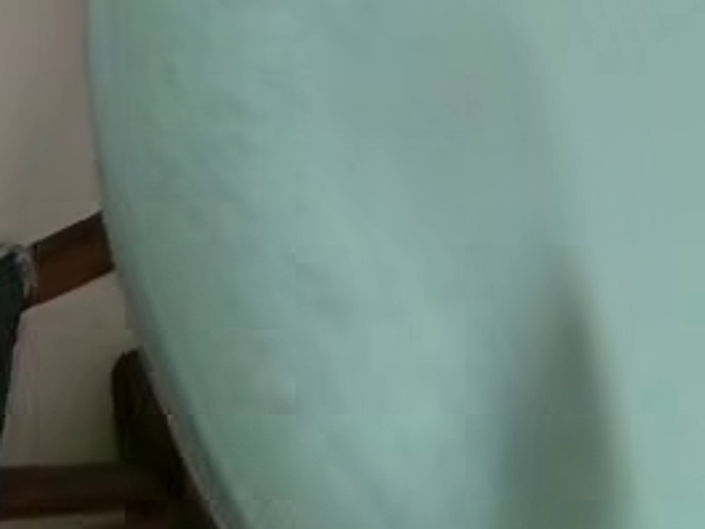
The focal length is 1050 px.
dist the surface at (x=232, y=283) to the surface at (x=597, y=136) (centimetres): 5.3
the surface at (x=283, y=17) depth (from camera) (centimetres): 12.3
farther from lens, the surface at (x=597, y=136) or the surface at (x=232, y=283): surface at (x=597, y=136)
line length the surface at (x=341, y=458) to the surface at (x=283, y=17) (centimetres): 5.2
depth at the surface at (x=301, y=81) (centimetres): 12.2
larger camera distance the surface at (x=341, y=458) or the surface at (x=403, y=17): surface at (x=403, y=17)
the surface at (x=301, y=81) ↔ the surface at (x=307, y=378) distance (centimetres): 3.5
